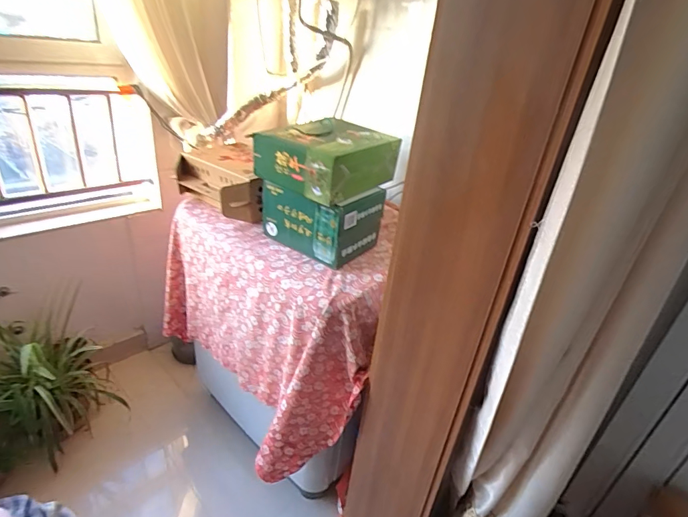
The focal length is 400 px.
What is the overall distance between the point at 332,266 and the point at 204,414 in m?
1.150

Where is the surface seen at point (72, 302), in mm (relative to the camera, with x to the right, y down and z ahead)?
(-1038, 168, 1522)

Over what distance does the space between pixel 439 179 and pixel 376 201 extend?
35.3 cm

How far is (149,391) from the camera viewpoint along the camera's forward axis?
1799 mm

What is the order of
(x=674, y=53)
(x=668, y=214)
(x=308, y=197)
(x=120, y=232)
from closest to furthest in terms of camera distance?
(x=674, y=53)
(x=668, y=214)
(x=308, y=197)
(x=120, y=232)

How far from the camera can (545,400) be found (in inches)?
30.29

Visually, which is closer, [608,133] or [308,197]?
[608,133]

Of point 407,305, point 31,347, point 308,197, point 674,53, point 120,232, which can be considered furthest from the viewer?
point 120,232

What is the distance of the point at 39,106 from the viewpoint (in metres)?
1.300

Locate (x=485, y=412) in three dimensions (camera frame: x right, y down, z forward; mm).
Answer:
(273, 297, 767)

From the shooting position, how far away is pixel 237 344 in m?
1.210

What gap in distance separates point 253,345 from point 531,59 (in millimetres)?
946

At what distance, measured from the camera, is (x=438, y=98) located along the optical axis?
67.3cm

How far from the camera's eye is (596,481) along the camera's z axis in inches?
43.37

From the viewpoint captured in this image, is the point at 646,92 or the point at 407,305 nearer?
the point at 646,92

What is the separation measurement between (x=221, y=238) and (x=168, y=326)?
53.3cm

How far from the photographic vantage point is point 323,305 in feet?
3.075

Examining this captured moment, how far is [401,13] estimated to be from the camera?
1.263 meters

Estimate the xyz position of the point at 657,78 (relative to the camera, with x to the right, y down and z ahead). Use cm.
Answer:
(37.9, -21.8, 48.1)

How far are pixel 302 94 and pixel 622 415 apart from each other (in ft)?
4.645

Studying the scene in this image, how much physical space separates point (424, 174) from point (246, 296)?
62.6cm

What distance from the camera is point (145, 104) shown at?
1.481 m

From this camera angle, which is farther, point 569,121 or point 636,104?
point 569,121
